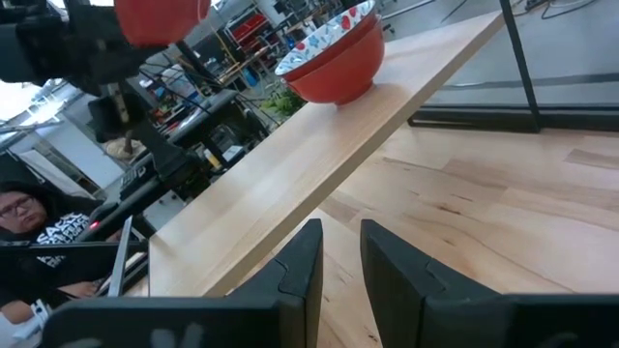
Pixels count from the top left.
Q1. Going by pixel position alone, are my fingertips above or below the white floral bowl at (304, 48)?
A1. below

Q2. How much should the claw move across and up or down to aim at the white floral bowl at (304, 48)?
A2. left 0.7 in / up 2.6 in

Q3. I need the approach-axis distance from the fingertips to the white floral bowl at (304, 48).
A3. 11.9 in

